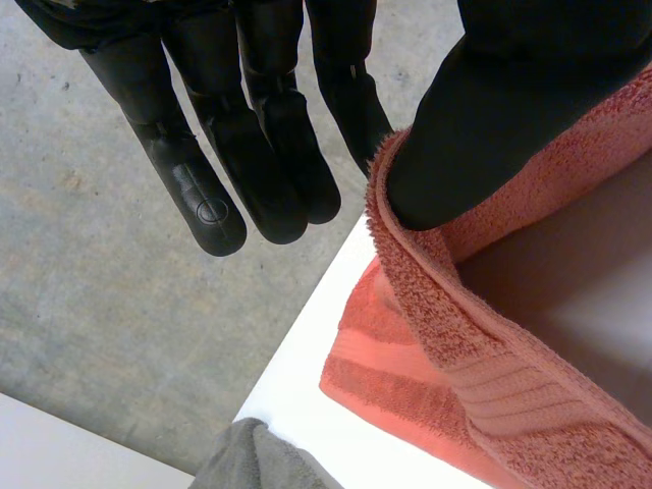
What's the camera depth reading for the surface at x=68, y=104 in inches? 23.1
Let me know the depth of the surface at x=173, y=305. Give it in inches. 25.4
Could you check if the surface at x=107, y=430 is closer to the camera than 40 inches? Yes.
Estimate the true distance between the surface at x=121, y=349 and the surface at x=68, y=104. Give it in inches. 15.0
